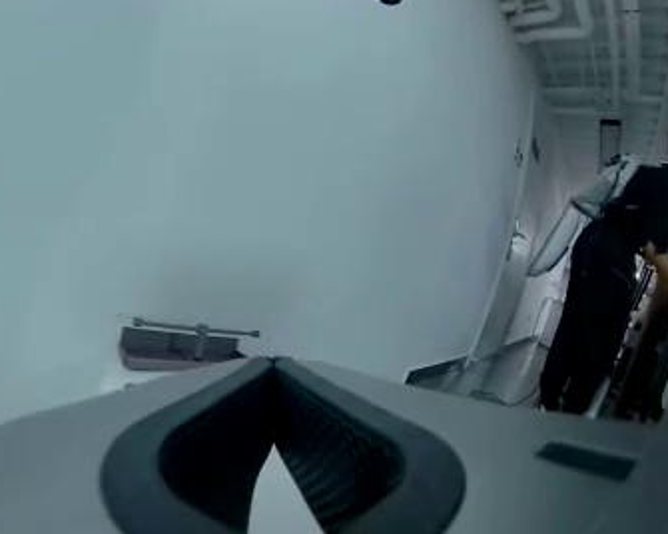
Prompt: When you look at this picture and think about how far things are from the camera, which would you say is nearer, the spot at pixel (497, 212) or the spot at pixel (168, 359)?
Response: the spot at pixel (168, 359)

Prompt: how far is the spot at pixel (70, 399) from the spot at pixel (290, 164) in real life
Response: 716 millimeters

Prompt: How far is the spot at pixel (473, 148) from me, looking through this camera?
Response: 1363 millimeters

